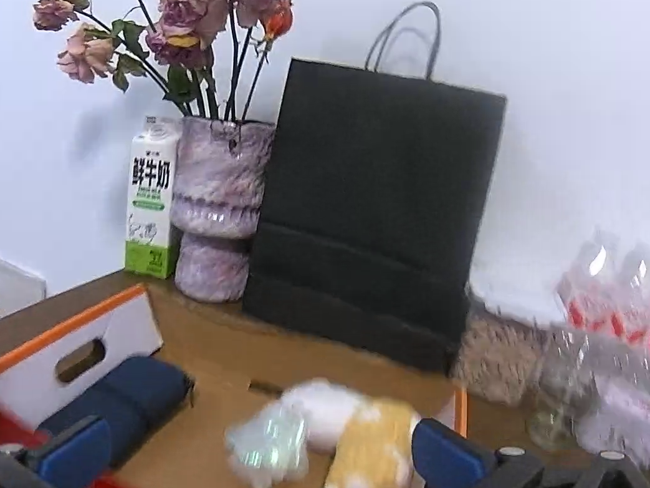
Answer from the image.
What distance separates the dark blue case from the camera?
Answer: The distance between the lens and the dark blue case is 360mm.
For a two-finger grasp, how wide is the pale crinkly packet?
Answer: Width-wise, the pale crinkly packet comes in at 59mm.
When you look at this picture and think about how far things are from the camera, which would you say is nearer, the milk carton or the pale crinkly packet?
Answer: From the camera's viewpoint, the closer of the milk carton and the pale crinkly packet is the pale crinkly packet.
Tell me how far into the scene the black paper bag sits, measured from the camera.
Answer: Along the camera's viewing axis, the black paper bag is 486mm out.
